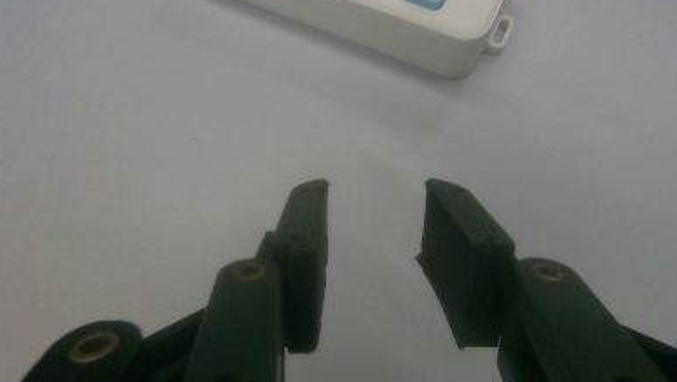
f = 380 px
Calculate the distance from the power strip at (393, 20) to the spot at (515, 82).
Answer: 6.8 cm
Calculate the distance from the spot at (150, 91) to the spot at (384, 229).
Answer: 13.4 cm
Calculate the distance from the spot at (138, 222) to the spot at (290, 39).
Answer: 11.5 cm
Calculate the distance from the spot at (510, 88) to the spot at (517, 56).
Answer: 2.0 cm
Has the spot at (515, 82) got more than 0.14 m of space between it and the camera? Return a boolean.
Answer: True
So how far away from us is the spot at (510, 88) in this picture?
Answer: 18.1 cm
